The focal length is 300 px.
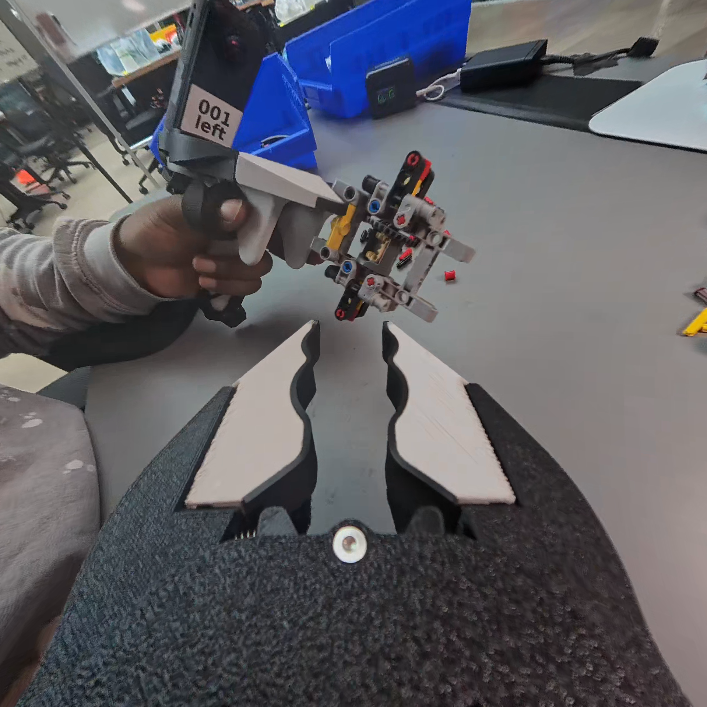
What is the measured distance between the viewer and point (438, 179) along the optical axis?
343 mm

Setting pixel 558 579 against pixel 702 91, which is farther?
pixel 702 91

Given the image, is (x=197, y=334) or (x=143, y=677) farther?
(x=197, y=334)

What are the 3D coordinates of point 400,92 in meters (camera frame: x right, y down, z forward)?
(0.074, -0.411, 0.468)

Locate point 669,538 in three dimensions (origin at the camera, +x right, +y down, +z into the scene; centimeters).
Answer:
(13.5, 7.9, 12.7)

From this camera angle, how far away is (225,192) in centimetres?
18.0

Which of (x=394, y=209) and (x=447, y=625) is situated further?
(x=394, y=209)

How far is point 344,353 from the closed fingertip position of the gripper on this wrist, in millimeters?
83

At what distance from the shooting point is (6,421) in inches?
9.09

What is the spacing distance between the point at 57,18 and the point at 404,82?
2203 millimetres

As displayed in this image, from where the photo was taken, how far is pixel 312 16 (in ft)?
6.047

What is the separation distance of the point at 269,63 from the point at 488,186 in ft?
1.693

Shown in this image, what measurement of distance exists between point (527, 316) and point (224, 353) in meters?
0.250

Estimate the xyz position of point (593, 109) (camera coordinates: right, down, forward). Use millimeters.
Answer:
(272, -277, 336)

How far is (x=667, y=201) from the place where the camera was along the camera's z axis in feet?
0.760

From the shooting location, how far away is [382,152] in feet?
1.394

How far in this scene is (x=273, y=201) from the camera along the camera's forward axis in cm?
16.5

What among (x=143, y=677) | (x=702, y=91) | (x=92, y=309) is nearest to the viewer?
(x=143, y=677)

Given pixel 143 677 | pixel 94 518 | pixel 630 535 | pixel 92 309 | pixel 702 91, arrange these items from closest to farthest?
pixel 143 677, pixel 630 535, pixel 94 518, pixel 92 309, pixel 702 91

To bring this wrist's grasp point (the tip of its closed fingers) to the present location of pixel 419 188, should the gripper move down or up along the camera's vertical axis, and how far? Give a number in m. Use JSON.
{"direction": "up", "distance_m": 0.066}

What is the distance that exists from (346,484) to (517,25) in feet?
14.085

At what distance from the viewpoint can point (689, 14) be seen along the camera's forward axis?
6.209 feet

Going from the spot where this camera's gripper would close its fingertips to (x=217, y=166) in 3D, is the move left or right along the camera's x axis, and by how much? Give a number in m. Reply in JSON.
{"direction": "left", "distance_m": 0.077}

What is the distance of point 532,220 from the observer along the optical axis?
26.2cm

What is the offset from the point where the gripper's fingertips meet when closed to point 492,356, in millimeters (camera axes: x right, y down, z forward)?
(93, 17, 45)

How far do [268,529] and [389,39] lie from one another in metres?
0.694

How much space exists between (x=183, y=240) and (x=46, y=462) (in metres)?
0.190
